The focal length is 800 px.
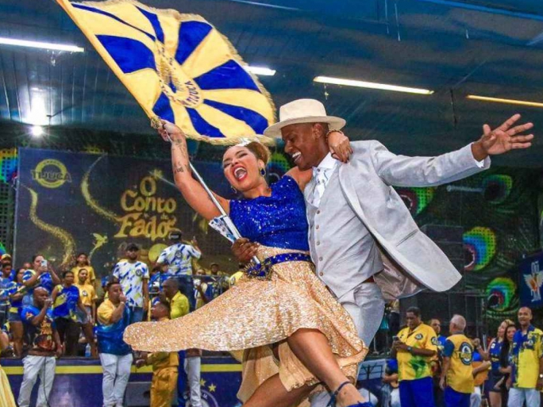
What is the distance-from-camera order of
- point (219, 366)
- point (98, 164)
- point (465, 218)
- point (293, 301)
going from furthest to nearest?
point (465, 218), point (98, 164), point (219, 366), point (293, 301)

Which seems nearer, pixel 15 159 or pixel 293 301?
pixel 293 301

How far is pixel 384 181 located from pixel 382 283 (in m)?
0.40

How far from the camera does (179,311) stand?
414 inches

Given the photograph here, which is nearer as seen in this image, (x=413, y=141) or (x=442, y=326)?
(x=442, y=326)

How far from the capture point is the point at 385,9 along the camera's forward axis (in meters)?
11.7

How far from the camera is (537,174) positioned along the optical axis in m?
19.6

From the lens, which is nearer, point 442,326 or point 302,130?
point 302,130

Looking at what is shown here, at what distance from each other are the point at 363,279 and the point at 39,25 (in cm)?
1108

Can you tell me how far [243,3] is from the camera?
38.6 ft

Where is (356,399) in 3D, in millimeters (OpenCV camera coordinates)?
(284, 662, 2662)

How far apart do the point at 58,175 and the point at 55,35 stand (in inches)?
126

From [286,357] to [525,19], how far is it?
10.1 metres

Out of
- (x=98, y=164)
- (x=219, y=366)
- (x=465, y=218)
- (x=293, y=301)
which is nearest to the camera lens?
(x=293, y=301)

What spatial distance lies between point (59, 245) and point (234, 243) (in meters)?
12.8

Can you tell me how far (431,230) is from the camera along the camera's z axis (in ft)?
48.5

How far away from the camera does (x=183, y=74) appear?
14.0ft

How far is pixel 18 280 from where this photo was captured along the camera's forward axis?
12.8 meters

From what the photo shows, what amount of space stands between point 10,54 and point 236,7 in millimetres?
4399

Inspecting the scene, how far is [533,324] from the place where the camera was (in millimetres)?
18402

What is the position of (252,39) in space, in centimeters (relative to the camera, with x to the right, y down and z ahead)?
(-28, -260, 1311)

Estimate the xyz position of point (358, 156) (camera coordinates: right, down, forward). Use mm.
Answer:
(339, -181, 3110)

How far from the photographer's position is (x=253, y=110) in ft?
14.2
